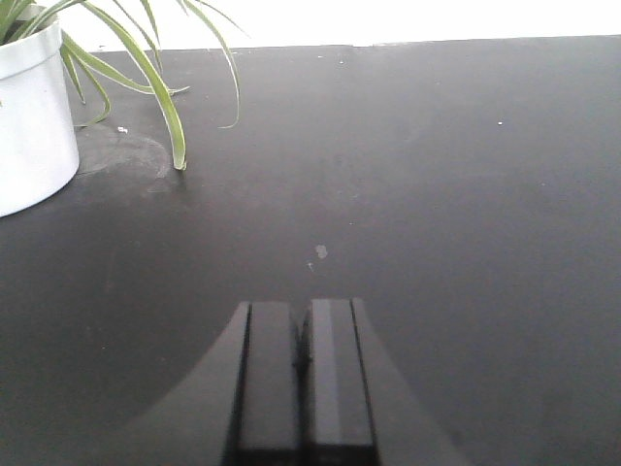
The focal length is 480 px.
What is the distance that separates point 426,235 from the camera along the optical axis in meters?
0.352

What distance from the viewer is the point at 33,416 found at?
0.243 meters

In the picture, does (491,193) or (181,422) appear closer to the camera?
(181,422)

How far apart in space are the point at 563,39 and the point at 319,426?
2.609 feet

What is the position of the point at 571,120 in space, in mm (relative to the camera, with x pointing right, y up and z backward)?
(277, 94, -493)

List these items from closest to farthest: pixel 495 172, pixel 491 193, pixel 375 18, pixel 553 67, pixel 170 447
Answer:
pixel 170 447
pixel 491 193
pixel 495 172
pixel 553 67
pixel 375 18

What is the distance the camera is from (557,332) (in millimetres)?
275

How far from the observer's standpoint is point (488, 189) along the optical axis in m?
0.398

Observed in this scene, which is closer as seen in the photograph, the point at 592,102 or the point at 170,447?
the point at 170,447

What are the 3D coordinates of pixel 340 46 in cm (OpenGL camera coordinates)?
(6.1, 25.2, -72.6)

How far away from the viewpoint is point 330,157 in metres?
0.453

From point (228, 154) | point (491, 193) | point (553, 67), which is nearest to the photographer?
point (491, 193)

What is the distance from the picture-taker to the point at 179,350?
275 mm

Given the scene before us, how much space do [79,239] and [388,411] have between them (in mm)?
336

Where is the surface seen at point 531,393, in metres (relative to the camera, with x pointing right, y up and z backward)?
(0.117, -0.091, -0.244)

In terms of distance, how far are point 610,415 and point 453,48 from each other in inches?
22.74

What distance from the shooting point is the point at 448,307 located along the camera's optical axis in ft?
0.965

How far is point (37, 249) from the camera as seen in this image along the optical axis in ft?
1.159

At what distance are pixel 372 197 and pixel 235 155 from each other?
0.479 feet

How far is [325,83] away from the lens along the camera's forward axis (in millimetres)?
608

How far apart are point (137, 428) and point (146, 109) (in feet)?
1.747

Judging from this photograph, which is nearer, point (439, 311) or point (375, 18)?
point (439, 311)

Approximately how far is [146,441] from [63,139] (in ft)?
1.288
